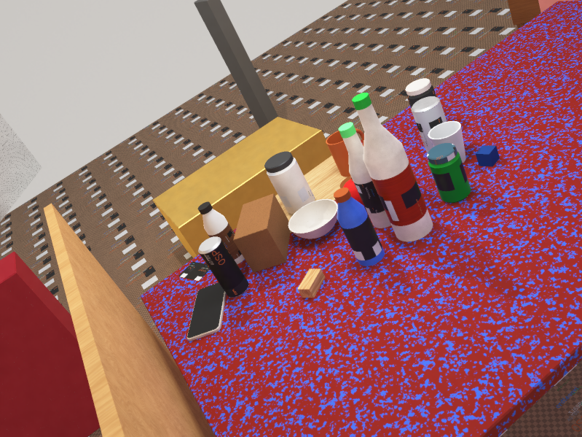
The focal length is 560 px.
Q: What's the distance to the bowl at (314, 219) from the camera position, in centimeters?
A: 129.2
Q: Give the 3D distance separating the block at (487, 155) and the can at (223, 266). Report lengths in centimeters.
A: 59.3
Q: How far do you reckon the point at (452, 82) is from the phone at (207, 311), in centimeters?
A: 94.9
